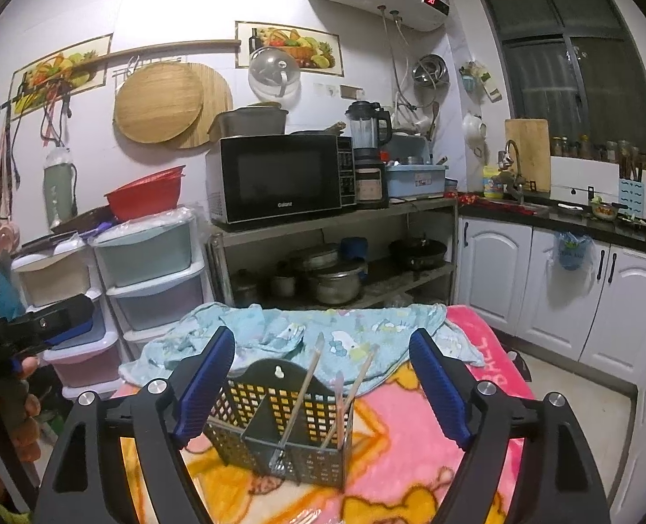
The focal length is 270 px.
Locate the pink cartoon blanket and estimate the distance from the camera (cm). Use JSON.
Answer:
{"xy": [413, 441], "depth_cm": 30.8}

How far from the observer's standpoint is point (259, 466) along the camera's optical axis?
264 millimetres

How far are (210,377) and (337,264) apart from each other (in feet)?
3.284

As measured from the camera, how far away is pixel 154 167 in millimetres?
882

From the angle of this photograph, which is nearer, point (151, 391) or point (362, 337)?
point (151, 391)

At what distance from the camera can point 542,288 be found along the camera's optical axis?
0.960 m

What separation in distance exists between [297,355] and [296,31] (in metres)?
1.458

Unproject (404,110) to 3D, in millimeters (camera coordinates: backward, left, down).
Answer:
(-1431, -497, -927)

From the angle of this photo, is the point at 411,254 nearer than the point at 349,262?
No

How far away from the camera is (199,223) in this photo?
763 mm

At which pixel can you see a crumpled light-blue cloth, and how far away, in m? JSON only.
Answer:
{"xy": [307, 330], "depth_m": 0.562}

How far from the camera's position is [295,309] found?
1.018m

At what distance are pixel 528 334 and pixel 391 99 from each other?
1.517 m

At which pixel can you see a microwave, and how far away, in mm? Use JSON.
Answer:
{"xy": [280, 177], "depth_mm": 797}

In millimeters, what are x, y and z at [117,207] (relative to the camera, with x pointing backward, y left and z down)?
(-632, 612, -164)

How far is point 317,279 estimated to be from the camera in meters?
1.008

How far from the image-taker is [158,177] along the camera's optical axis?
2.162ft

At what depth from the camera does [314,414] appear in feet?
0.975

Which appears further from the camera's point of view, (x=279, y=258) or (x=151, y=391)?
(x=279, y=258)

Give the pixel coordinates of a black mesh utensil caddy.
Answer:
[280, 423]

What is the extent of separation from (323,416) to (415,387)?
0.661 ft
